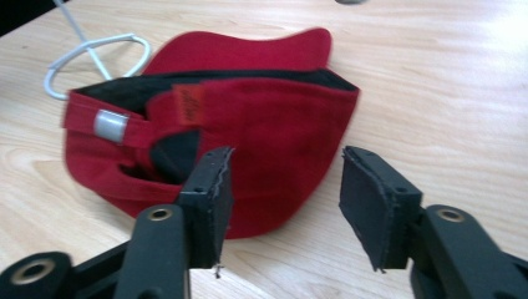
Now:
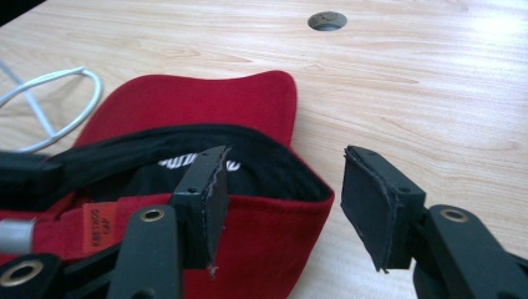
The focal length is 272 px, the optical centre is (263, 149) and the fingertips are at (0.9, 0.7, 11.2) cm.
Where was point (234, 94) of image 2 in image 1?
[274, 49]
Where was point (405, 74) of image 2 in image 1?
[424, 35]
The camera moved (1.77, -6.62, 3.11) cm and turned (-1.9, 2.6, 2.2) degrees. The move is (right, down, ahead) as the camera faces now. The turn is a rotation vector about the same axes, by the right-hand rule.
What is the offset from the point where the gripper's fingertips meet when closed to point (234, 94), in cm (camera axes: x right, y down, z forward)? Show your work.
Match in image 1: (274, 49)
Lens distortion: small
Corrected for the turn = (274, 49) rotated by (1.9, -2.6, -2.2) degrees = (258, 39)
Shift in y = 39 - 94 = -55 px
Pixels from centre = 39 - 149 = -110 px
Depth = (focal length × move down - pixels from centre × move ahead) / shift = (272 × (-6.62) - (-110) × 3.11) / (-55) = (-1800.64 - (-342.1)) / (-55) = -1458.54 / (-55) = 26.5 cm
Right of the camera = (x - centre x) × depth / focal length = (234 - 263) × 26.5 / 272 = -2.8 cm
Down from the camera = (y - centre y) × depth / focal length = (94 - 149) × 26.5 / 272 = -5.4 cm
Offset = (right, down, depth) - fingertips = (-2.8, -5.4, 26.5) - (0.9, 0.7, 11.2) = (-3.7, -6.1, 15.3) cm
If I closed now, would that point be between the fingertips? no
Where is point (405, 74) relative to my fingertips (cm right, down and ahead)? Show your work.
Match in image 1: (424, 35)
Lens distortion: small
Corrected for the turn = (424, 35) rotated by (1.9, -2.6, -2.2) degrees = (405, 21)
Shift in y = 21 - 74 = -53 px
Pixels from centre = 21 - 149 = -128 px
Depth = (focal length × move down - pixels from centre × move ahead) / shift = (272 × (-6.62) - (-128) × 3.11) / (-53) = (-1800.64 - (-398.08)) / (-53) = -1402.56 / (-53) = 26.5 cm
Right of the camera ≈ 14.0 cm
Down from the camera ≈ -7.4 cm
Offset = (right, down, depth) - fingertips = (14.0, -7.4, 26.5) - (0.9, 0.7, 11.2) = (13.1, -8.1, 15.3) cm
If I closed now, would that point be between the fingertips? no
